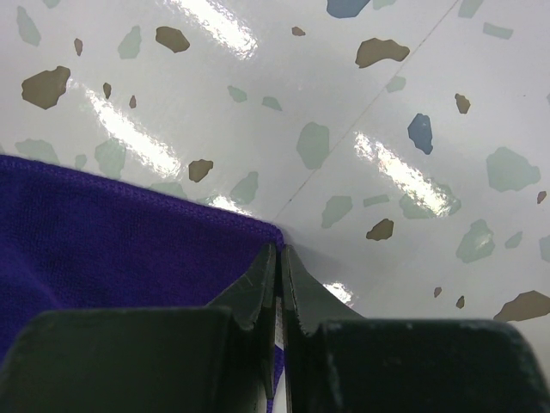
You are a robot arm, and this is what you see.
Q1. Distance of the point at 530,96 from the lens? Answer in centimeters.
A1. 12.5

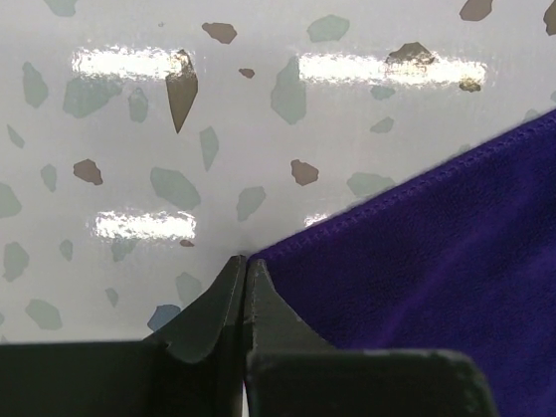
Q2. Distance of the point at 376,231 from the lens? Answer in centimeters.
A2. 15.0

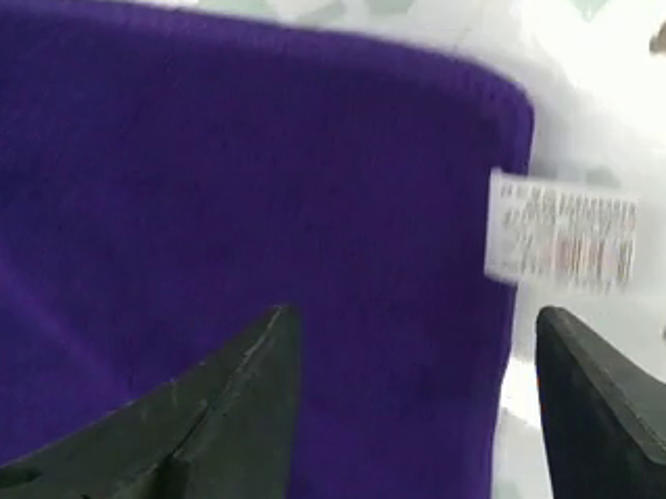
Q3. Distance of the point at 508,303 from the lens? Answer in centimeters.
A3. 18.8

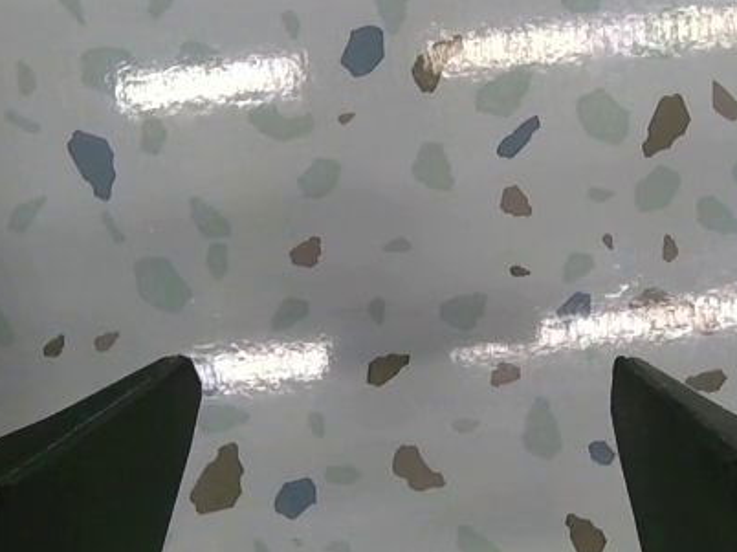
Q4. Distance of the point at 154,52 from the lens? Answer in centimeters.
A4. 21.8

